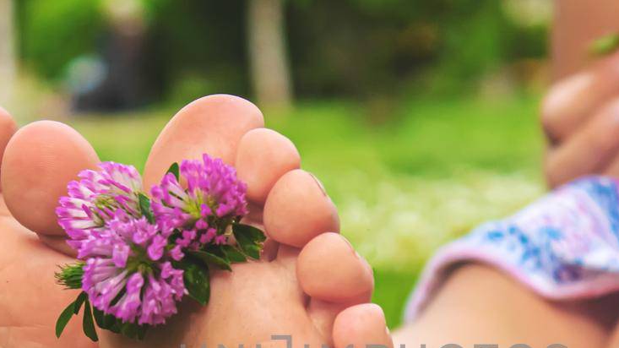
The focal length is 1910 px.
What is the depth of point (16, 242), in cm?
54.8
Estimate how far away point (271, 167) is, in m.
0.507
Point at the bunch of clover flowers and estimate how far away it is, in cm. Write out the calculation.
Location: (149, 241)
Edge pixels: (57, 323), (243, 190)
Size in the image = sqrt((243 - 57)**2 + (323 - 190)**2) = 229 px
True size ~ 6.0 cm
Distance from the camera = focal length * true size / size in the image = 1910 * 6.0 / 229 = 50.0 cm
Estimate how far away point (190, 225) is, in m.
0.502
